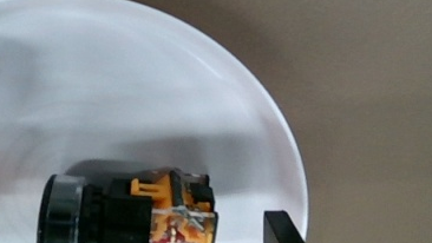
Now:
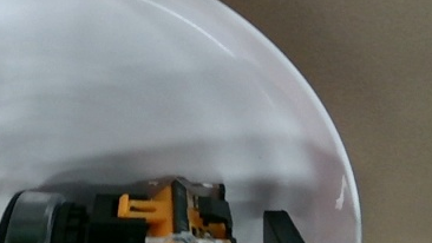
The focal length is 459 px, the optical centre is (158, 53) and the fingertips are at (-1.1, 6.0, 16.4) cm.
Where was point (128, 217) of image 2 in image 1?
[138, 195]
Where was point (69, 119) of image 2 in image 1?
[92, 120]
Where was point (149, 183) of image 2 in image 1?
[152, 172]
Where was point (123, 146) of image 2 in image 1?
[134, 142]
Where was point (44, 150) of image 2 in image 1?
[73, 142]
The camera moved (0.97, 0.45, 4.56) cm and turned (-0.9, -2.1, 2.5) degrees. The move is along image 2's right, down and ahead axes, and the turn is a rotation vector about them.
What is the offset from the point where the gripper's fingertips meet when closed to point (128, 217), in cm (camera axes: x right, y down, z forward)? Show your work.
Same point in image 1: (138, 195)
Lens distortion: small
Without the rotation = (138, 195) rotated by (0.9, 2.1, -2.5) degrees = (161, 187)
Parallax in x = 161 - 128 = 33 px
Pixels from centre = 161 - 158 = 3 px
Depth = (focal length × move right - pixels from centre × move ahead) / parallax = (459 × 0.97 - 3 × 4.56) / 33 = (445.23 - 13.68) / 33 = 431.55 / 33 = 13.1 cm
Right of the camera = (x - centre x) × depth / focal length = (128 - 158) × 13.1 / 459 = -0.9 cm
Down from the camera = (y - centre y) × depth / focal length = (217 - 53) × 13.1 / 459 = 4.7 cm
From the fingertips = (right, down, depth) - fingertips = (-0.9, 4.7, 13.1) - (-1.1, 6.0, 16.4) = (0.2, -1.3, -3.3) cm
If I closed now, would that point be between the fingertips? maybe
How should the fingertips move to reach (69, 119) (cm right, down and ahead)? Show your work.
Same point in image 1: (92, 120)
Lens distortion: small
Without the rotation = (92, 120) rotated by (0.9, 2.1, -2.5) degrees = (112, 115)
Parallax in x = 112 - 69 = 43 px
Pixels from centre = 112 - 158 = -46 px
Depth = (focal length × move right - pixels from centre × move ahead) / parallax = (459 × 0.97 - (-46) × 4.56) / 43 = (445.23 - (-209.76)) / 43 = 654.99 / 43 = 15.2 cm
Right of the camera = (x - centre x) × depth / focal length = (69 - 158) × 15.2 / 459 = -2.9 cm
Down from the camera = (y - centre y) × depth / focal length = (119 - 53) × 15.2 / 459 = 2.2 cm
From the fingertips = (right, down, depth) - fingertips = (-2.9, 2.2, 15.2) - (-1.1, 6.0, 16.4) = (-1.8, -3.8, -1.2) cm
If I closed now, would that point be between the fingertips? no
